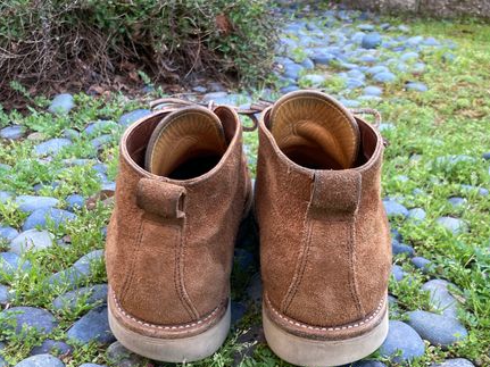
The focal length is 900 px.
**Question:** Looking at this photo, what's the depth of the leather pull loop at [334, 194]?
**Answer:** 54.7 cm or so.

**Question:** Looking at this photo, what's the depth of the brown suede chukka boot at [322, 232]?
**Answer:** 56.1 cm or so.

**Question:** Looking at this photo, what's the depth of the pair of suede boot at [290, 218]?
**Answer:** 57.3 cm or so.

**Question:** Looking at this photo, what's the depth of the boot outsole at [323, 347]?
**Answer:** 57.0 cm or so.

